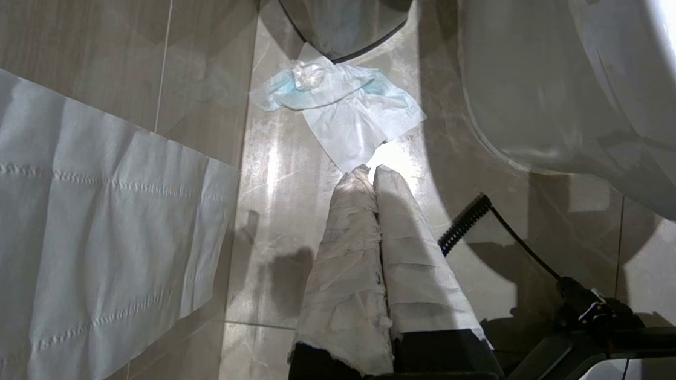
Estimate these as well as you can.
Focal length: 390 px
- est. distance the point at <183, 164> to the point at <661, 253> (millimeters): 744
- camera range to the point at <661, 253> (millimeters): 628
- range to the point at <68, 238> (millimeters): 130
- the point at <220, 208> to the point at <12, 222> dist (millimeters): 166
